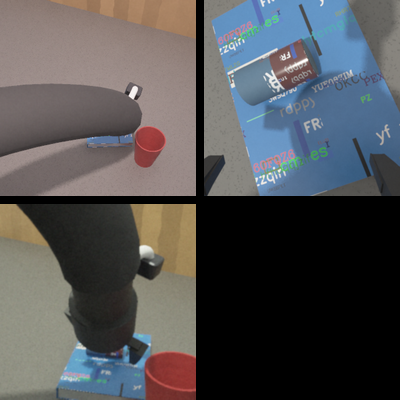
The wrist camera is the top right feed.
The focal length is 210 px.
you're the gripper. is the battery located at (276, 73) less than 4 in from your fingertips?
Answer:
Yes.
